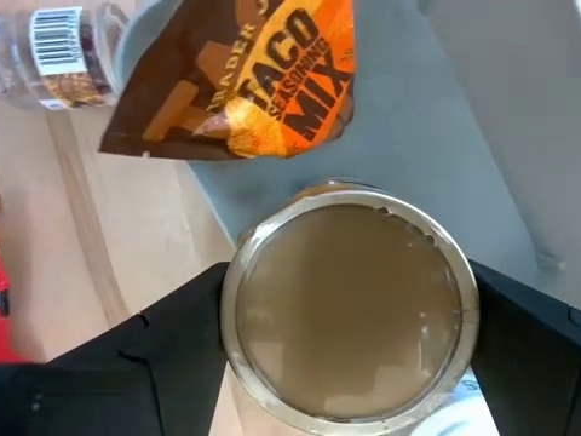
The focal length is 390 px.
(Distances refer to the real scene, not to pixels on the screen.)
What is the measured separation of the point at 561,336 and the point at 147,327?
73mm

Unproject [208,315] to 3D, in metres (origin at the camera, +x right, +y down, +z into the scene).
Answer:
(-0.017, 0.021, 0.084)

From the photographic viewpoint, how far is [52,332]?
0.700ft

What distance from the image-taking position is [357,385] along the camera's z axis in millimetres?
90

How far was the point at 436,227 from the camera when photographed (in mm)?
87

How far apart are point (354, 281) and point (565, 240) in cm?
14.4

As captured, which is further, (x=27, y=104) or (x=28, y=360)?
(x=28, y=360)

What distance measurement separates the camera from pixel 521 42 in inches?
5.54

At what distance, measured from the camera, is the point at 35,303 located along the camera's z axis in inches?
8.31

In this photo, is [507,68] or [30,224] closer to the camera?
[507,68]

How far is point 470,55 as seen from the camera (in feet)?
0.57

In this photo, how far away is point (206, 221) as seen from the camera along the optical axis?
20.6 cm

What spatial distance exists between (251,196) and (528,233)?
5.79 inches

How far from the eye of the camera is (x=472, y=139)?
0.649 ft

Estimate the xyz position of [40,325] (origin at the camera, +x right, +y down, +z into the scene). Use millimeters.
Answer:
(-131, 56, 213)

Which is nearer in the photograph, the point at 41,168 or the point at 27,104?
the point at 27,104
